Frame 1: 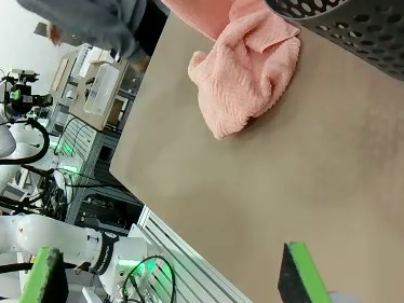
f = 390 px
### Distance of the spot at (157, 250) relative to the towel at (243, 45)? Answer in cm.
The actual distance between the towel at (243, 45) and the spot at (157, 250) is close to 67.2 centimetres.

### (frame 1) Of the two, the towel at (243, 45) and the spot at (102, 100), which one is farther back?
In terms of distance to the camera, between the towel at (243, 45) and the spot at (102, 100) the larger belongs to the spot at (102, 100).

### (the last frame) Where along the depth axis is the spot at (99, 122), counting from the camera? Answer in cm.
The z-distance from the camera to the spot at (99, 122) is 195.0 centimetres.

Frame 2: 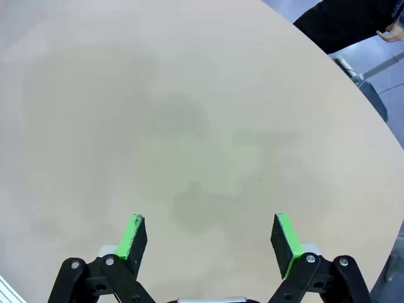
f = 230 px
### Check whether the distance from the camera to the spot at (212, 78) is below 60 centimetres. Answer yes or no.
yes

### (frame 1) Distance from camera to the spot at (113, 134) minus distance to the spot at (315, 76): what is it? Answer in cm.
The depth gap between the spot at (315, 76) and the farther spot at (113, 134) is 140.1 centimetres.

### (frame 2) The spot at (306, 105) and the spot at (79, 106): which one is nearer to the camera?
The nearer to the camera, of the spot at (306, 105) and the spot at (79, 106), is the spot at (79, 106).

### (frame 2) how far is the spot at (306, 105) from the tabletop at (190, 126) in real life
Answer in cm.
A string stretched from the tabletop at (190, 126) to the spot at (306, 105) would measure 17.2 centimetres.

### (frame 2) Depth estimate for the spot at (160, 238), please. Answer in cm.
The distance from the camera to the spot at (160, 238) is 24.9 centimetres.

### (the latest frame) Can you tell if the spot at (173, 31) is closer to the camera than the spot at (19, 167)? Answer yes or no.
no

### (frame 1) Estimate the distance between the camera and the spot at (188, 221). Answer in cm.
The spot at (188, 221) lies at roughly 76.3 centimetres from the camera.

